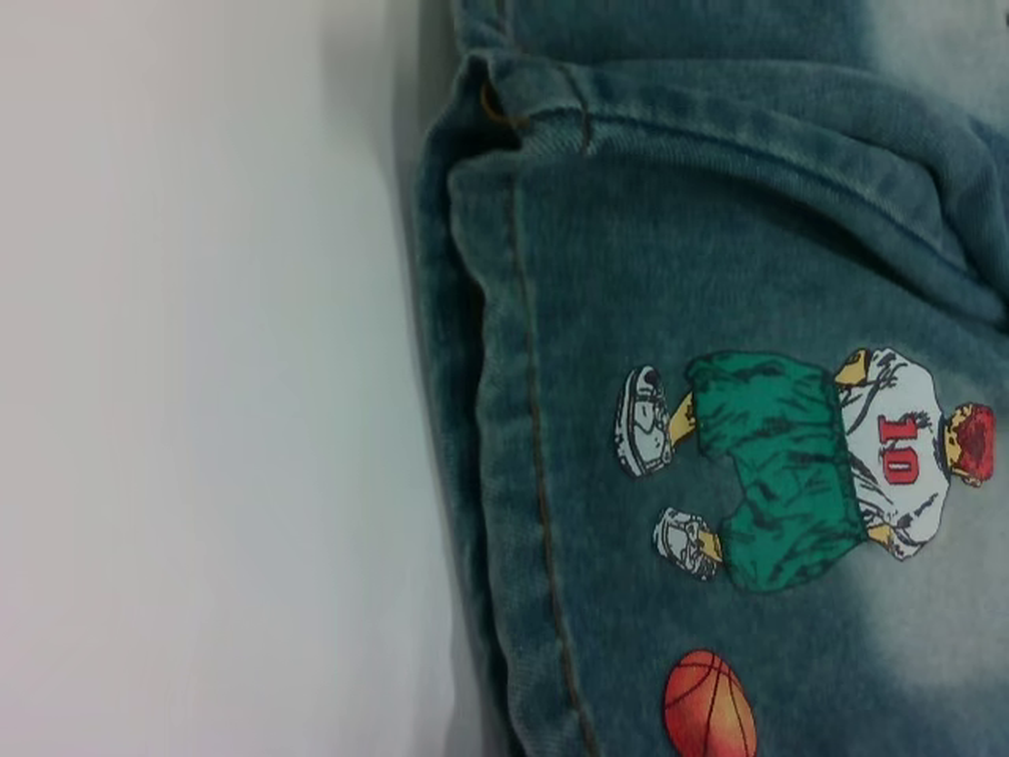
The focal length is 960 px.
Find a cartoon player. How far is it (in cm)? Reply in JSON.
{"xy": [845, 458], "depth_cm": 25.0}
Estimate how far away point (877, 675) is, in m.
0.247
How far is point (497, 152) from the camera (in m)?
0.173
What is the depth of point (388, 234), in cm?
18.2
